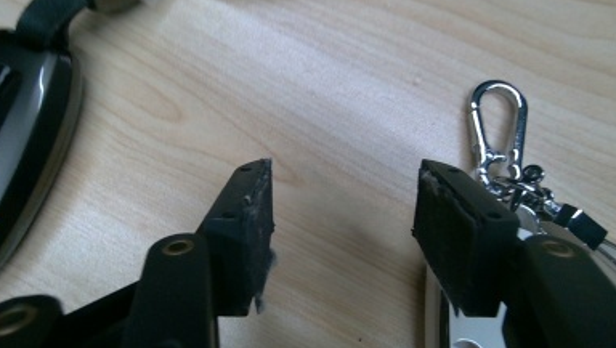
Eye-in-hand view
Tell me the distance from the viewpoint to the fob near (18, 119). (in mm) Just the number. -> 110
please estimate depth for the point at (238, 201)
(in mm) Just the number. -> 78
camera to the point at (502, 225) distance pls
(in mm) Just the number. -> 67
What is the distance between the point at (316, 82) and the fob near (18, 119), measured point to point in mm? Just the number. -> 98
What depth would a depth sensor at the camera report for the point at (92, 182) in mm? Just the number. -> 125
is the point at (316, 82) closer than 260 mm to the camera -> Yes.
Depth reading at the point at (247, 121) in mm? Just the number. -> 131
